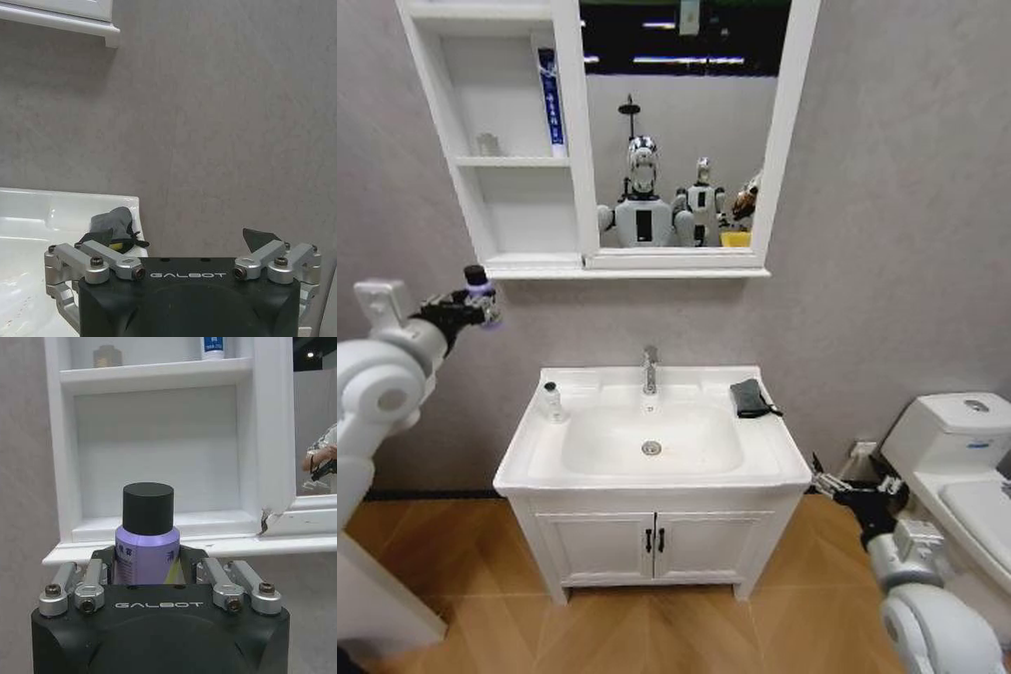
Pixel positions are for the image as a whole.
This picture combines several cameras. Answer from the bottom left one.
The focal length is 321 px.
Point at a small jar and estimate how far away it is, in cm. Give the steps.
Location: (107, 356)
Endpoints: (92, 355), (122, 355)
Apparent size = 122 - 92 = 30 px
Physical size ≈ 4.4 cm
Depth = focal length * physical size / apparent size = 321 * 4.4 / 30 = 47.1 cm
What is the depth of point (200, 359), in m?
0.519
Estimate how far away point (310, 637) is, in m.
0.539
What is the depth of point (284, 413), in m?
0.411
